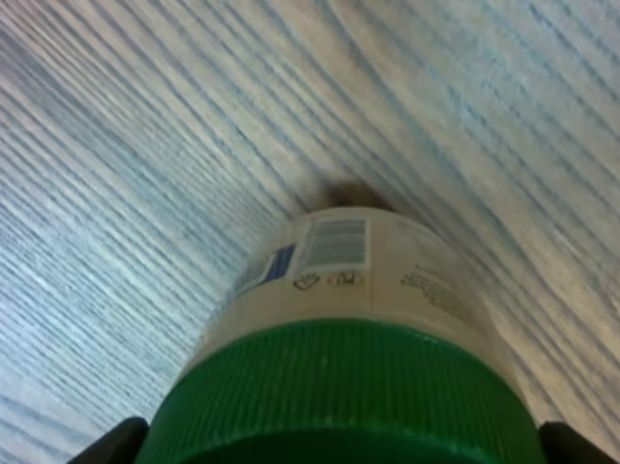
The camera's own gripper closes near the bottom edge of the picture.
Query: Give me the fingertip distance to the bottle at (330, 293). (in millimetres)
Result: 29mm
